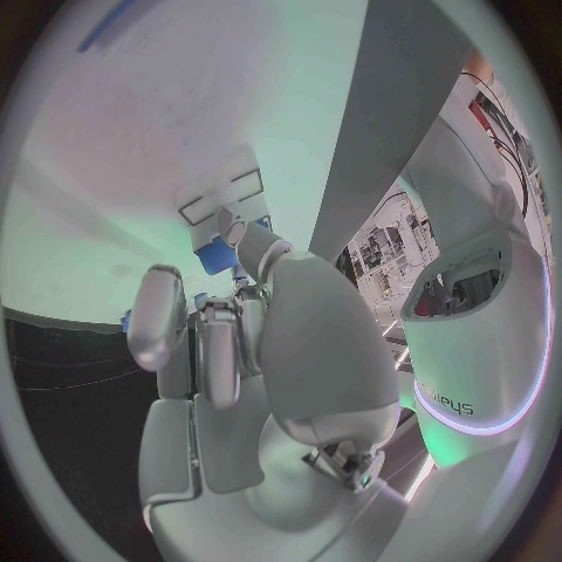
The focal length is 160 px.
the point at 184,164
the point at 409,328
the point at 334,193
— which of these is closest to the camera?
the point at 184,164

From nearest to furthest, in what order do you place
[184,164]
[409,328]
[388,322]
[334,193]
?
[184,164] → [334,193] → [409,328] → [388,322]

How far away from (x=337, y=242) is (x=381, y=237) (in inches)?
123.29

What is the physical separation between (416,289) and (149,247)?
1.295 ft

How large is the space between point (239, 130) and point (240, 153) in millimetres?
14

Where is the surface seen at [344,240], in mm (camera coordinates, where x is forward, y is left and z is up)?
(333, -159, 74)

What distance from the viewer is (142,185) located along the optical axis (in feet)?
0.215

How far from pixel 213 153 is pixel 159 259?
0.107 m

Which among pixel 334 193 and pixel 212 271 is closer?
pixel 212 271

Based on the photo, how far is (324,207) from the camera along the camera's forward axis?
0.564 ft

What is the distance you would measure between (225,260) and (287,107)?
9.5 cm

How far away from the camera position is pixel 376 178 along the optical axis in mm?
150

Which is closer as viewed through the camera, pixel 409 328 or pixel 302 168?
pixel 302 168

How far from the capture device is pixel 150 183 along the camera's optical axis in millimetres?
68

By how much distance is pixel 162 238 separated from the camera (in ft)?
0.362

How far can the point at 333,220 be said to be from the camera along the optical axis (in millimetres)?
214

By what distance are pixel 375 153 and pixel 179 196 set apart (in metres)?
0.166

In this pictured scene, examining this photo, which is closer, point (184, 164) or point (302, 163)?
point (184, 164)

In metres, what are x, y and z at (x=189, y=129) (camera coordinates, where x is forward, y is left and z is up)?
(0.056, 0.042, 0.059)

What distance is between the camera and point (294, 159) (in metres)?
0.097

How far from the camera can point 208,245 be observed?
0.373ft

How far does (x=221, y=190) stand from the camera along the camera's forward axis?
86 millimetres

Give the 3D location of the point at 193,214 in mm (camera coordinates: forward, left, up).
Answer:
(91, 53, 35)
